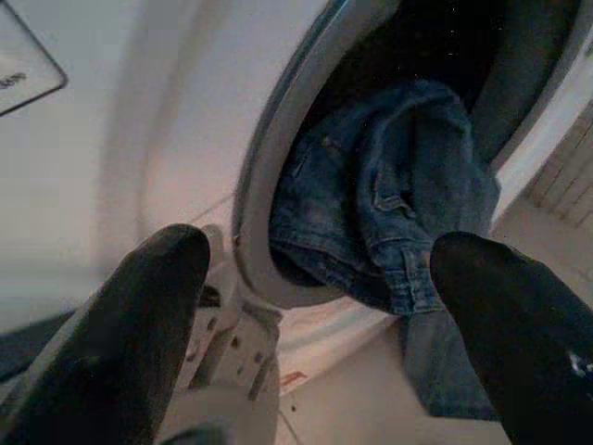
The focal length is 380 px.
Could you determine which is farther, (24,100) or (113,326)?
(24,100)

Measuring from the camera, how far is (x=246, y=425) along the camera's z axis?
291 millimetres

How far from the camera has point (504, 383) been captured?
0.073 meters

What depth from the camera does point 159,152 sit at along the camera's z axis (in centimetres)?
14.5

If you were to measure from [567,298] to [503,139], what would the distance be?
0.406m

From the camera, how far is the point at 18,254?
13.5cm

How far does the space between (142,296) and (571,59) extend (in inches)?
16.21

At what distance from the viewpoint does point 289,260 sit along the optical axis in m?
0.284

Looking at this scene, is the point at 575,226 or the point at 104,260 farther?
the point at 575,226

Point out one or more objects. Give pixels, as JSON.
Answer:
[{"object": "denim", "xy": [389, 212]}]

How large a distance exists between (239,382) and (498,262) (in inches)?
9.28

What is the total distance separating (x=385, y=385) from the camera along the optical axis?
25.62 inches

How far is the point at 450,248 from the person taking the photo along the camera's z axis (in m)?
0.095

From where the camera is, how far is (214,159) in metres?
0.164

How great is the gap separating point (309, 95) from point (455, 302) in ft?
0.392

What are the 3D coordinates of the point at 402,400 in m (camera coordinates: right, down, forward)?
(0.173, 0.300, 0.635)

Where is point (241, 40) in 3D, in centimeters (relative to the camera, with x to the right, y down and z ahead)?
(-2.1, -6.5, 13.6)

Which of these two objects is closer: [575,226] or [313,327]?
[313,327]
